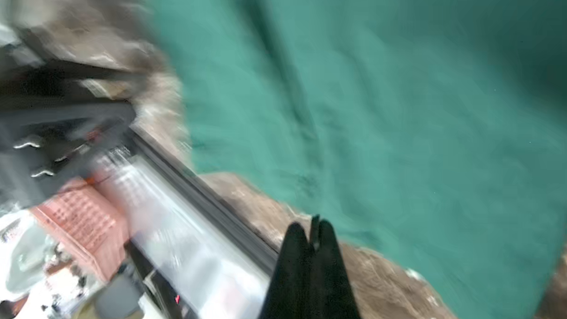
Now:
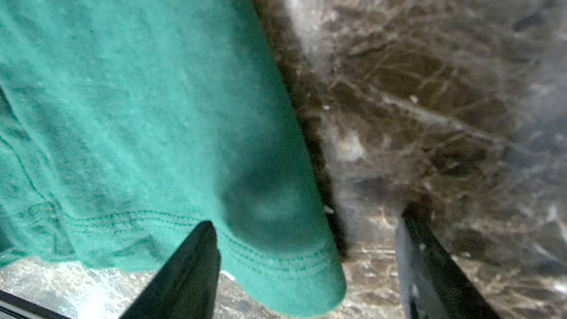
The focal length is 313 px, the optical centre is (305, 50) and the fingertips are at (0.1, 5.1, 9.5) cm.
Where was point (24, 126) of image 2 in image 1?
[319, 140]
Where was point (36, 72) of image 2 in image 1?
[352, 124]
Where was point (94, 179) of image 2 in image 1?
[353, 188]
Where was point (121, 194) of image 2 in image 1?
[366, 202]
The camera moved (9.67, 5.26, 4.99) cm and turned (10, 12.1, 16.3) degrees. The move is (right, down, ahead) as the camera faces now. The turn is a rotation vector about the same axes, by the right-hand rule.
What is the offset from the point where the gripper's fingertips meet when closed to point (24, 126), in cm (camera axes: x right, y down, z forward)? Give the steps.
Match in image 1: (319, 140)
Lens distortion: small
Corrected for the turn = (319, 140) rotated by (-10, -12.1, -16.3) degrees = (287, 204)
Shift in x = 287 − 24 = 263 px
Pixels from centre = 287 − 305 = -18 px
Depth = (focal length × move right − pixels from centre × move ahead) ÷ shift = (313 × 9.67 − (-18) × 4.99) ÷ 263 = (3026.71 − (-89.82)) ÷ 263 = 3116.53 ÷ 263 = 11.8 cm
Right of the camera ≈ -10.6 cm
Down from the camera ≈ 2.7 cm
Offset = (right, down, depth) − fingertips = (-10.6, 2.7, 11.8) − (0.1, 5.1, 9.5) = (-10.7, -2.4, 2.3) cm
Between the fingers? no
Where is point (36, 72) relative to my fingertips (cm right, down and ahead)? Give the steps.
Match in image 1: (352, 124)
Lens distortion: small
Corrected for the turn = (352, 124) rotated by (-10, -12.1, -16.3) degrees = (315, 175)
Shift in x = 315 − 36 = 279 px
Pixels from centre = 315 − 305 = 10 px
Depth = (focal length × move right − pixels from centre × move ahead) ÷ shift = (313 × 9.67 − 10 × 4.99) ÷ 279 = (3026.71 − 49.9) ÷ 279 = 2976.81 ÷ 279 = 10.7 cm
Right of the camera = (x − centre x) × depth ÷ focal length = (36 − 305) × 10.7 ÷ 313 = -9.2 cm
Down from the camera = (y − centre y) × depth ÷ focal length = (72 − 50) × 10.7 ÷ 313 = 0.8 cm
Offset = (right, down, depth) − fingertips = (-9.2, 0.8, 10.7) − (0.1, 5.1, 9.5) = (-9.3, -4.3, 1.2) cm
Between the fingers? no
